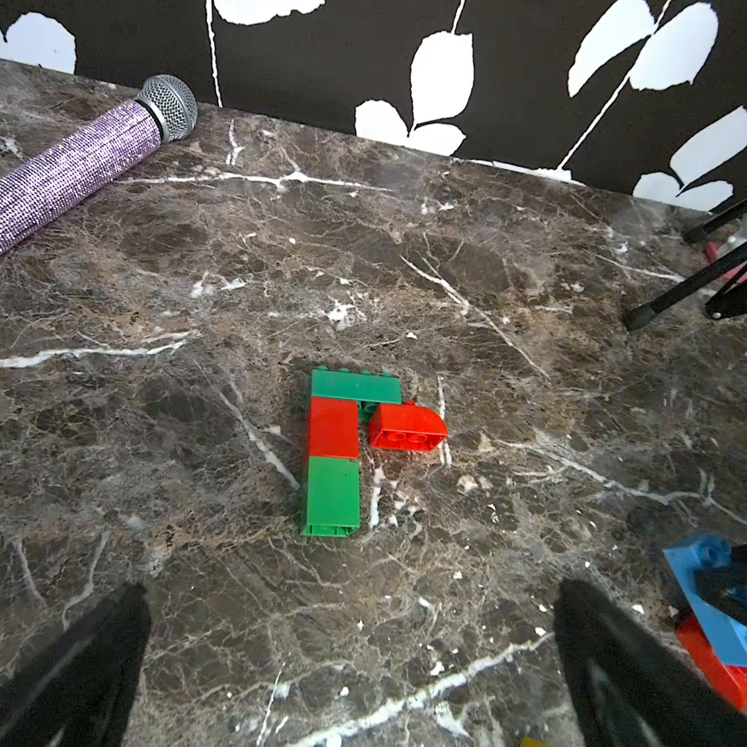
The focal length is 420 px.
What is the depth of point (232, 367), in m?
0.311
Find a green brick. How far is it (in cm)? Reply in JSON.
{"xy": [332, 475], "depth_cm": 25.5}
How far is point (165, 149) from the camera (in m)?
0.407
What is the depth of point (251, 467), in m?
0.278
